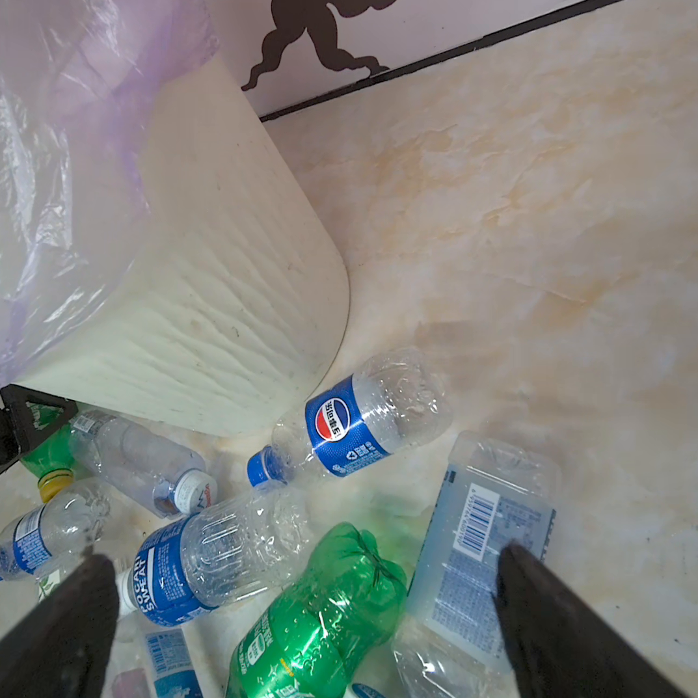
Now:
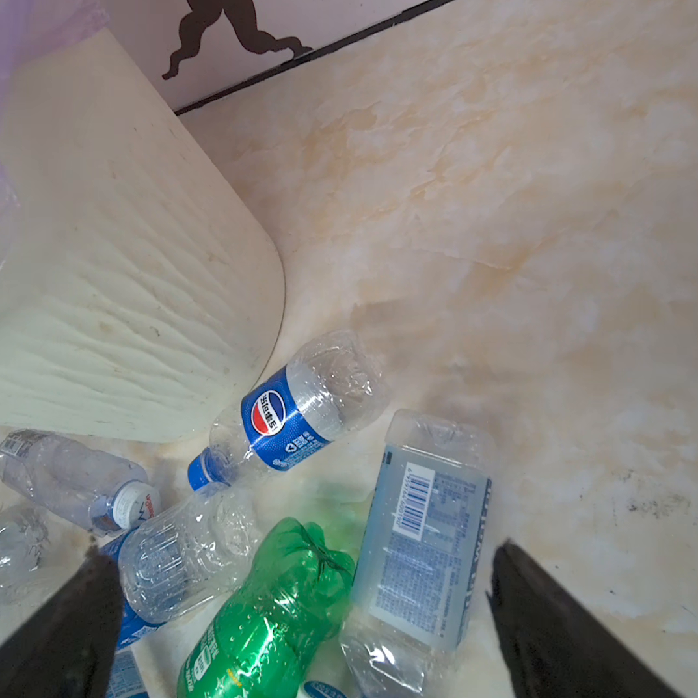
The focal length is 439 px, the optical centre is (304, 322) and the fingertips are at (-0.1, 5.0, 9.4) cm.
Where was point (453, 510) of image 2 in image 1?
[516, 536]
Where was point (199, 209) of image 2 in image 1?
[283, 221]
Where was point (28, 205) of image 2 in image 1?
[152, 211]
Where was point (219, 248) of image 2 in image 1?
[297, 258]
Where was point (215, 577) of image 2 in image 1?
[271, 570]
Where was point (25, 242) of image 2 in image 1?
[145, 244]
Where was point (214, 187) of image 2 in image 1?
[296, 200]
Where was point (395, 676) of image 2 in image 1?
[448, 689]
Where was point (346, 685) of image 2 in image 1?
[392, 693]
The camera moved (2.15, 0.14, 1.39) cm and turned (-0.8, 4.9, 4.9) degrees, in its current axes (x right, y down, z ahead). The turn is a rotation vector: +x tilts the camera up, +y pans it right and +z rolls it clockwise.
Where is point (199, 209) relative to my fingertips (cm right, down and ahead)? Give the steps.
Match in image 1: (283, 221)
Lens distortion: small
Without the rotation = (283, 221) rotated by (0.8, -4.9, -4.9) degrees = (236, 217)
Disparity in x = 236 − 199 = 37 px
Pixels from centre = 236 − 304 = -68 px
Depth = (focal length × move right − pixels from centre × move ahead) ÷ disparity = (439 × 2.15 − (-68) × 1.39) ÷ 37 = (943.85 − (-94.52)) ÷ 37 = 1038.37 ÷ 37 = 28.1 cm
Right of the camera ≈ -6.7 cm
Down from the camera ≈ -6.8 cm
Offset = (right, down, depth) − fingertips = (-6.7, -6.8, 28.1) − (-0.1, 5.0, 9.4) = (-6.6, -11.8, 18.7) cm
Would the fingertips close on that exact spot? no
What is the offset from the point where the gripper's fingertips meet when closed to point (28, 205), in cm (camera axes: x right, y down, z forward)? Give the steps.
Match in image 1: (152, 211)
Lens distortion: small
Without the rotation = (152, 211) rotated by (0.8, -4.9, -4.9) degrees = (98, 216)
Disparity in x = 98 − 28 = 70 px
Pixels from centre = 98 − 304 = -206 px
Depth = (focal length × move right − pixels from centre × move ahead) ÷ disparity = (439 × 2.15 − (-206) × 1.39) ÷ 70 = (943.85 − (-286.34)) ÷ 70 = 1230.19 ÷ 70 = 17.6 cm
Right of the camera ≈ -11.0 cm
Down from the camera ≈ -4.4 cm
Offset = (right, down, depth) − fingertips = (-11.0, -4.4, 17.6) − (-0.1, 5.0, 9.4) = (-10.9, -9.4, 8.2) cm
Would the fingertips close on that exact spot? no
